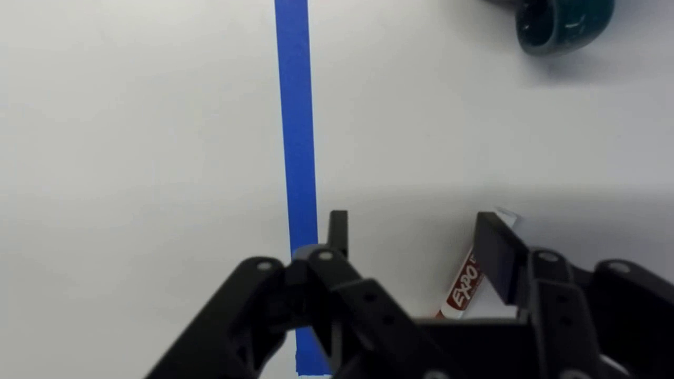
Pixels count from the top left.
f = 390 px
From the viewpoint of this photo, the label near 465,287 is 30 cm away.
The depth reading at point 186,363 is 8 cm.
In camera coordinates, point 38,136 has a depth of 33 cm.
